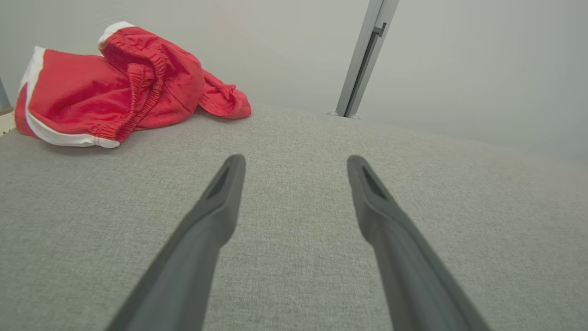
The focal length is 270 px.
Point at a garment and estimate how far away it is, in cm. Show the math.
Pixel: (114, 86)
Endpoints: (15, 108), (200, 65)
Apparent span = sqrt((200 - 15)^2 + (108 - 65)^2) = 190 px
Physical span ≈ 21.1 cm
Distance from the camera = focal length * physical span / apparent span = 270 * 21.1 / 190 = 30.0 cm
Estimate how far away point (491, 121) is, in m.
0.798
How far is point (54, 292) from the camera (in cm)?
16.6
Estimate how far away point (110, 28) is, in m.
0.322
